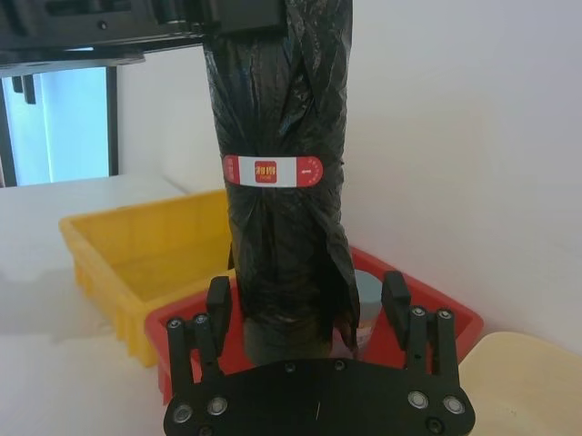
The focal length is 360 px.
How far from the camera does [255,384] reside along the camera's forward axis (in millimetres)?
110

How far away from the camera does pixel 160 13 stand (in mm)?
98

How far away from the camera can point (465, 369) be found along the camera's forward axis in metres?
0.265

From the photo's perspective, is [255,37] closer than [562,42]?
Yes

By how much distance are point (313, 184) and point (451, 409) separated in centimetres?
7.8

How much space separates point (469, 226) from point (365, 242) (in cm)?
11.6

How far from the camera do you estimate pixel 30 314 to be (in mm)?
341

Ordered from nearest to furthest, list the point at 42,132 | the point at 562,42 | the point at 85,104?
the point at 562,42 → the point at 85,104 → the point at 42,132

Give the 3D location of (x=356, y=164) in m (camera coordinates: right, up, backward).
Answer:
(0.074, 0.058, -0.389)

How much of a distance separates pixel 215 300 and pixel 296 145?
3.22 inches

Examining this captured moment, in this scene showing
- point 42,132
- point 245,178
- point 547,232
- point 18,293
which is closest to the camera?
point 245,178

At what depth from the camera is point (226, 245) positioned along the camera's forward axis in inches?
19.72

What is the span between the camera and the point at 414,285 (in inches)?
13.65

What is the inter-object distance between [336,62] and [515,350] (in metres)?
0.296

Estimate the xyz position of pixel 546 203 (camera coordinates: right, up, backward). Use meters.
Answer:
(0.197, 0.011, -0.270)

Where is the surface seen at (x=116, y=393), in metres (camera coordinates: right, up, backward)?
(-0.136, -0.139, -0.280)

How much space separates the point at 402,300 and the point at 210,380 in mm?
88

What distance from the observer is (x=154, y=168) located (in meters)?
0.726

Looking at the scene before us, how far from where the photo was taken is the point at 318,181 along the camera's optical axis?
122mm

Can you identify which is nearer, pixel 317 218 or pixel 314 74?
pixel 314 74

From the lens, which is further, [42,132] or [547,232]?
[42,132]

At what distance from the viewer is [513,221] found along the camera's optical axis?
291 mm

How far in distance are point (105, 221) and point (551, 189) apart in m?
0.420
